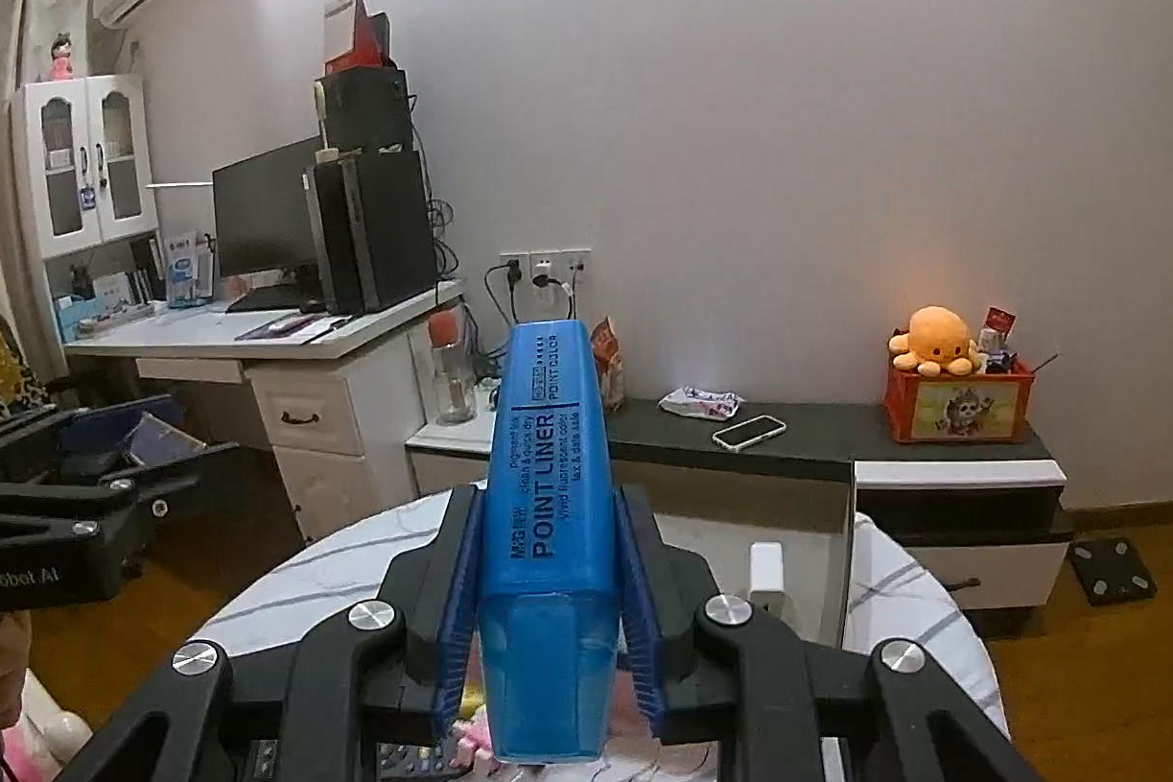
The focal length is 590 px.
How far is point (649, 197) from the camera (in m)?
1.342
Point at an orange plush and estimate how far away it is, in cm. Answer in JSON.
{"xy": [936, 344], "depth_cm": 101.2}
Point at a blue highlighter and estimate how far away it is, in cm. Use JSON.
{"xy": [547, 518], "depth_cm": 10.7}
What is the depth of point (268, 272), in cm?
179.0
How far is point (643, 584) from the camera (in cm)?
8.7
